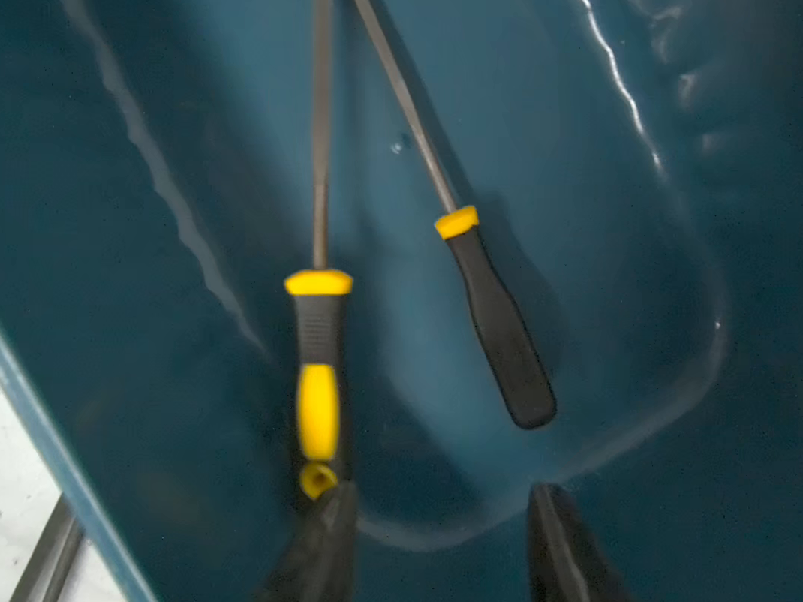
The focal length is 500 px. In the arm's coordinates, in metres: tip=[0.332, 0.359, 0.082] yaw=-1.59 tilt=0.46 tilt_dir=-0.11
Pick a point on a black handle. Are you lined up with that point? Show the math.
Black handle: at (494, 323)
Where the gripper would land: (440, 400)
Offset right in the picture ≈ 0.015 m
Offset up in the picture ≈ 0.025 m
Picture right, in the arm's axes = (cos(yaw), sin(yaw)) = (cos(-1.59), sin(-1.59)) = (-0.019, -1.000)
Picture up, in the arm's axes = (-sin(yaw), cos(yaw)) = (1.000, -0.019)
Move = offset right × picture right + offset up × picture up = 0.015 × (-0.019, -1.000) + 0.025 × (1.000, -0.019) = (0.025, -0.015) m
Goal = tip + move = (0.332, 0.359) + (0.025, -0.015) = (0.357, 0.344) m
Length of the move = √(0.025² + (-0.015)²) = 0.029 m
Lined up (within 0.02 m)? 0.029 ≥ 0.02, so no
